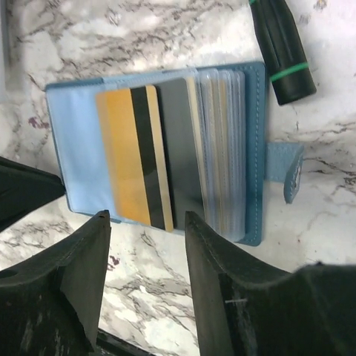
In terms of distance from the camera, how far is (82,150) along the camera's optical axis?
20.5 centimetres

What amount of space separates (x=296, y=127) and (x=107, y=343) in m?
0.28

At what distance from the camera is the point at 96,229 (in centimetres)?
11.4

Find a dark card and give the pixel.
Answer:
(181,140)

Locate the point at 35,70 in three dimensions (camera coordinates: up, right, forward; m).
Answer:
(0.083, -0.109, 0.216)

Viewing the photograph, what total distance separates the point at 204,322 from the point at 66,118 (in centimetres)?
16.5

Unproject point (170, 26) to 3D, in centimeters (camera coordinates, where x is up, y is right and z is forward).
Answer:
(8.4, -0.4, 16.1)

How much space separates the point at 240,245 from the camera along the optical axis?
0.605 feet

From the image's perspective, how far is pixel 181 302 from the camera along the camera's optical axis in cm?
22.6

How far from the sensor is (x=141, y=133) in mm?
166

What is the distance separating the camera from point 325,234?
0.16m

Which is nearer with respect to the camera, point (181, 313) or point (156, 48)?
point (156, 48)

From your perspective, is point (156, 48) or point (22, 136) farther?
point (22, 136)

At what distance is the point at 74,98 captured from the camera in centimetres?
19.0

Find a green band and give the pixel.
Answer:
[288, 72]

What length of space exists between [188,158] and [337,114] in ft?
0.24

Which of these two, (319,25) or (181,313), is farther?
(181,313)

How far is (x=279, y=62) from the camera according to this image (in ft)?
0.42

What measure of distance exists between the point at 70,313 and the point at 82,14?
179 mm
